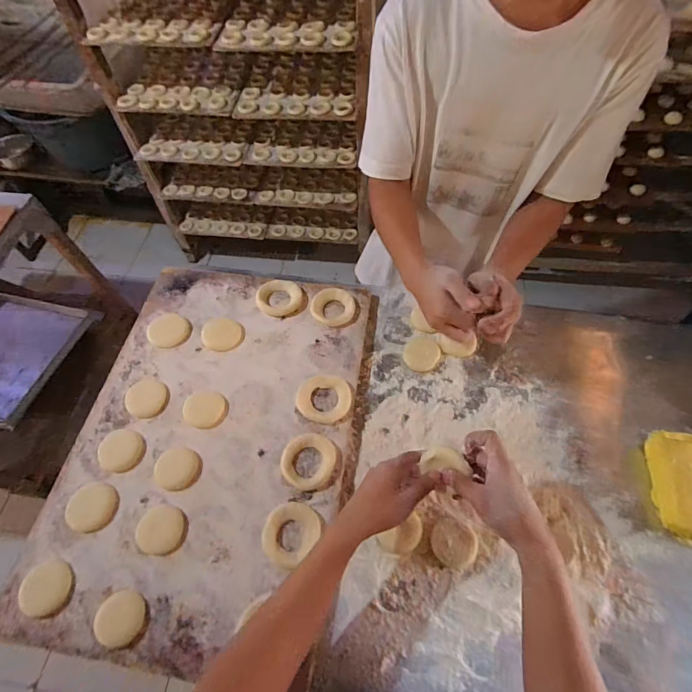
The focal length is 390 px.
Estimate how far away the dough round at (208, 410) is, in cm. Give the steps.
Edge pixels: (182, 409), (228, 409)
True size ~ 7.6 cm
Size in the image = 228 - 182 = 46 px
Depth = focal length * true size / size in the image = 390 * 7.6 / 46 = 64.4 cm
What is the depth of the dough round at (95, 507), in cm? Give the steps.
Edge pixels: (65, 507), (118, 507)
True size ~ 7.5 cm
Size in the image = 118 - 65 = 53 px
Depth = focal length * true size / size in the image = 390 * 7.5 / 53 = 55.2 cm
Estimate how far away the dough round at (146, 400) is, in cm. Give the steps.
Edge pixels: (124, 398), (169, 398)
True size ~ 7.4 cm
Size in the image = 169 - 124 = 45 px
Depth = focal length * true size / size in the image = 390 * 7.4 / 45 = 64.1 cm
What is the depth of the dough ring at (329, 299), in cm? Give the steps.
Edge pixels: (309, 307), (356, 307)
True size ~ 8.7 cm
Size in the image = 356 - 309 = 47 px
Depth = focal length * true size / size in the image = 390 * 8.7 / 47 = 72.2 cm
